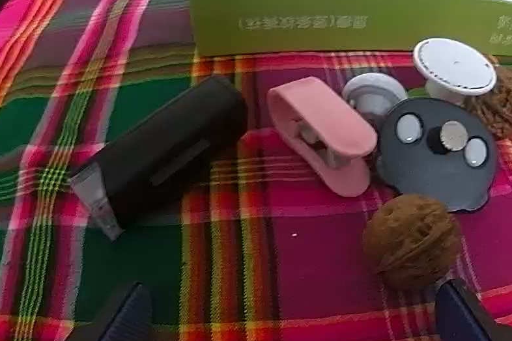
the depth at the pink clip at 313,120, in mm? 133 millimeters.
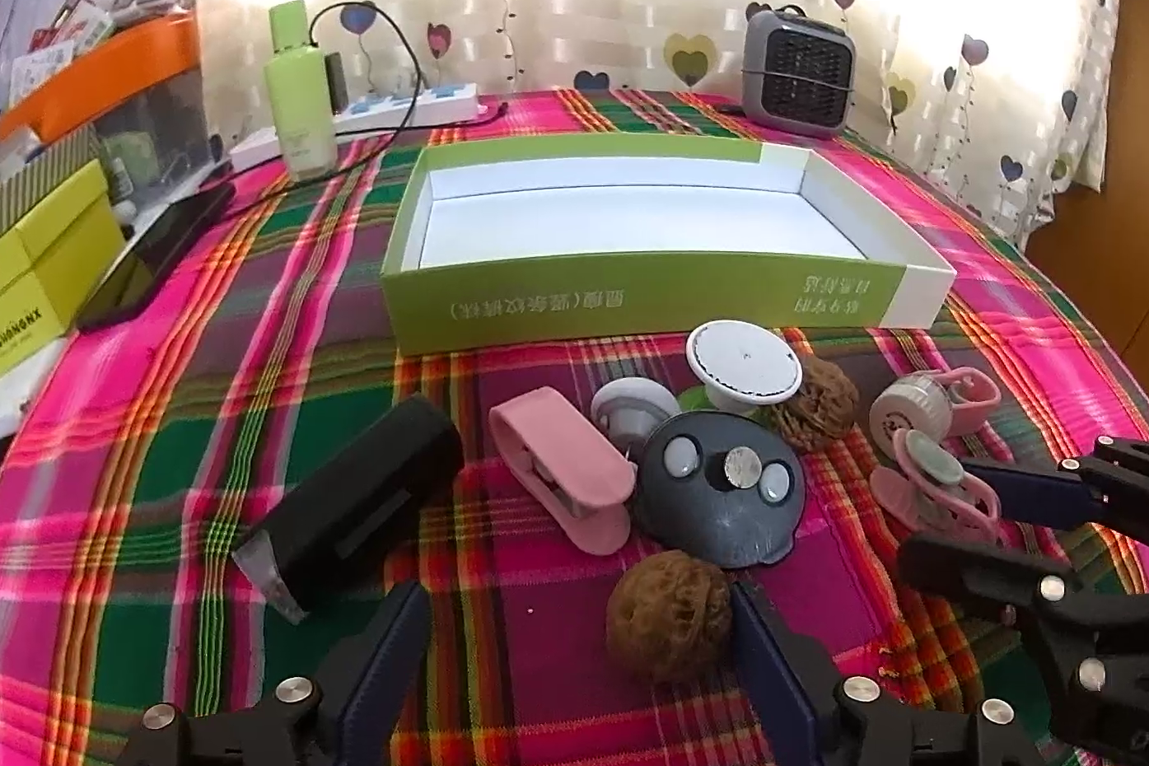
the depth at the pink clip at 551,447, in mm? 125 millimeters.
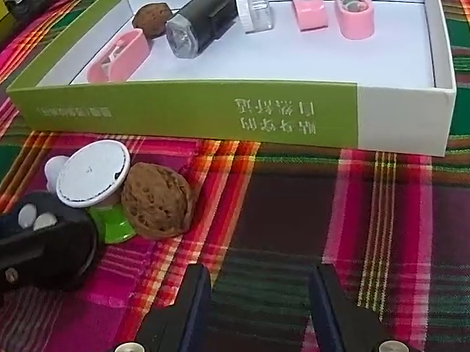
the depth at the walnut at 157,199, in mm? 138 millimeters.
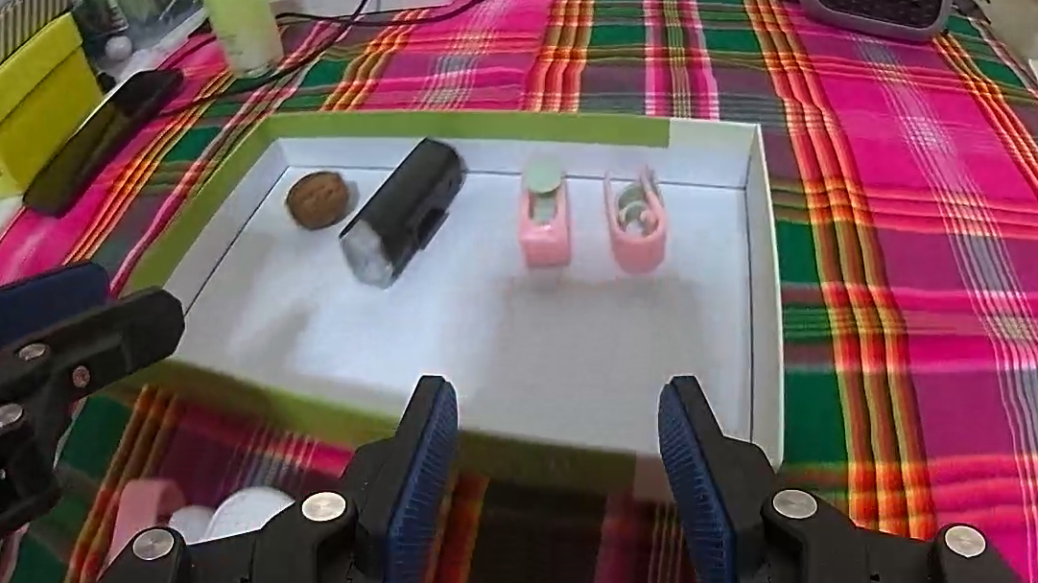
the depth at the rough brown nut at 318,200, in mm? 247 millimeters.
